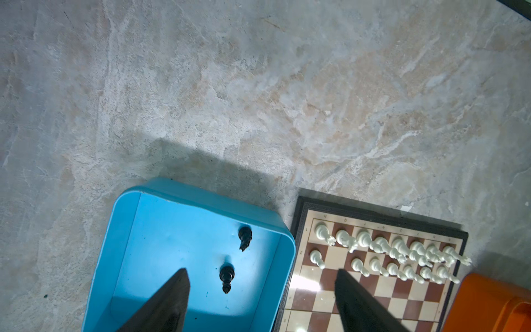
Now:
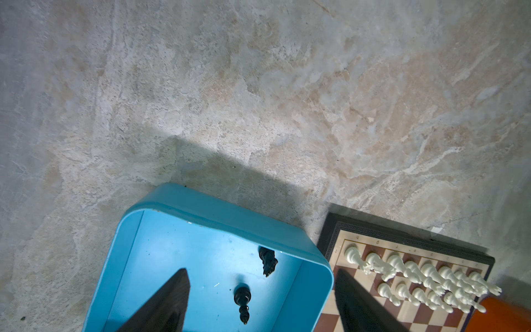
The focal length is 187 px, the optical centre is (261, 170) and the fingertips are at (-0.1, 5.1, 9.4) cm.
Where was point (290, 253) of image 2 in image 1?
[262, 227]
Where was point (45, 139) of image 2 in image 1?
[60, 147]
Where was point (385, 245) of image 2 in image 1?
[353, 222]
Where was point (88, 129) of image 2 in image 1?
[92, 137]
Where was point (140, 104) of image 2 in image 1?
[131, 115]
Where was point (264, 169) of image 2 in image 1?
[237, 161]
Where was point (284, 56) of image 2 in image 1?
[245, 67]
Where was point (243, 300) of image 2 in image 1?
[226, 276]
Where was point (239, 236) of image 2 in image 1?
[219, 214]
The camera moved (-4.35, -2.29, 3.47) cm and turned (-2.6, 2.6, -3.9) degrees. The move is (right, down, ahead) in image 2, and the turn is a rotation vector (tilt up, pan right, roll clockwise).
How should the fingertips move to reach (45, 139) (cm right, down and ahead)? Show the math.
Same point in image 1: (60, 147)
Lens distortion: small
Corrected for the turn = (60, 147) rotated by (2.6, -2.6, 3.9) degrees = (41, 122)
Disparity in y = 122 - 139 = -17 px
Pixels from centre = 122 - 170 = -48 px
Depth = (focal length · move down - pixels from centre · move ahead) / disparity = (187 · (-2.29) - (-48) · 3.47) / (-17) = (-428.23 - (-166.56)) / (-17) = -261.67 / (-17) = 15.4 cm
Right of the camera = (x - centre x) · depth / focal length = (45 - 261) · 15.4 / 187 = -17.8 cm
Down from the camera = (y - centre y) · depth / focal length = (139 - 170) · 15.4 / 187 = -2.6 cm
Offset = (right, down, depth) - fingertips = (-17.8, -2.6, 15.4) - (-0.1, 5.1, 9.4) = (-17.7, -7.7, 6.0) cm
Between the fingers? no
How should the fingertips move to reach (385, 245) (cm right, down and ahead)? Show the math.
Same point in image 1: (353, 222)
Lens distortion: small
Corrected for the turn = (353, 222) rotated by (2.6, -2.6, 3.9) degrees = (338, 218)
Disparity in x = 338 - 385 = -47 px
Pixels from centre = 338 - 261 = 77 px
Depth = (focal length · move right - pixels from centre · move ahead) / disparity = (187 · (-4.35) - 77 · 3.47) / (-47) = (-813.45 - 267.19) / (-47) = -1080.64 / (-47) = 23.0 cm
Right of the camera ≈ 15.3 cm
Down from the camera ≈ 8.6 cm
Offset = (right, down, depth) - fingertips = (15.3, 8.6, 23.0) - (-0.1, 5.1, 9.4) = (15.4, 3.5, 13.6) cm
Between the fingers? no
